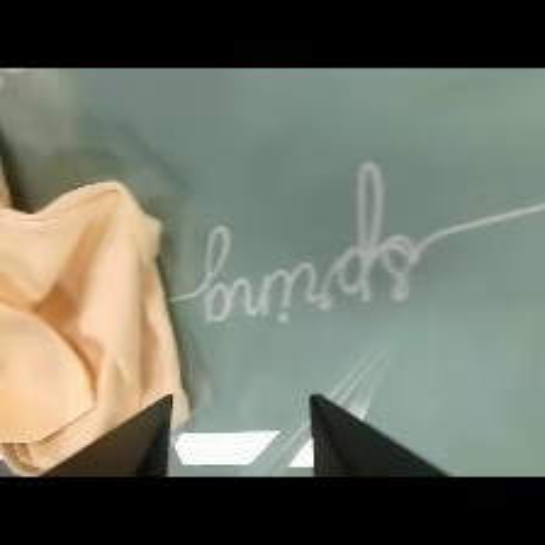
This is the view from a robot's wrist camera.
[request] Give me the range from the camera to the spot at pixel x=76, y=169.
[reply] Close to 262 millimetres.
[request] Camera distance of the spot at pixel x=444, y=263?
[reply] 182 millimetres.
[request] How do the spot at pixel x=110, y=441 and the spot at pixel x=341, y=166 compare, which is closer to the camera?
[reply] It looks like the spot at pixel x=110, y=441 is nearer.
[request] From the camera, how far is the spot at pixel x=271, y=113?
[reply] The spot at pixel x=271, y=113 sits about 195 millimetres away.
[request] Please report the distance between the lens and the spot at pixel x=363, y=237.
[reply] Close to 194 millimetres.
[request] What's the distance from my viewpoint to the spot at pixel x=509, y=312?
[reply] The camera is 176 millimetres from the spot at pixel x=509, y=312.
